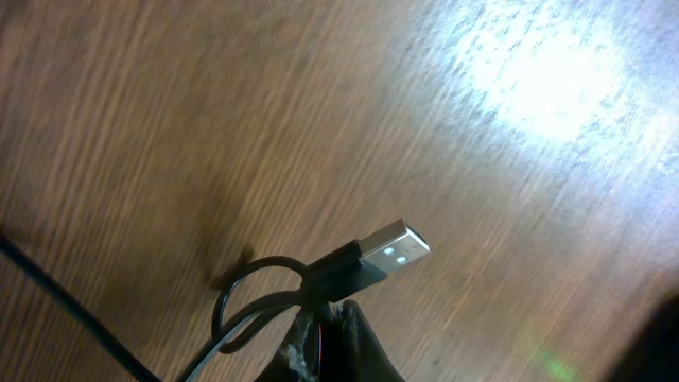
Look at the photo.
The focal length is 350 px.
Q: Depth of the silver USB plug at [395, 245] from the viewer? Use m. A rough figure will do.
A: Somewhere near 0.08 m.
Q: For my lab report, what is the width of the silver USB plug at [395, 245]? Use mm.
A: Close to 14 mm.
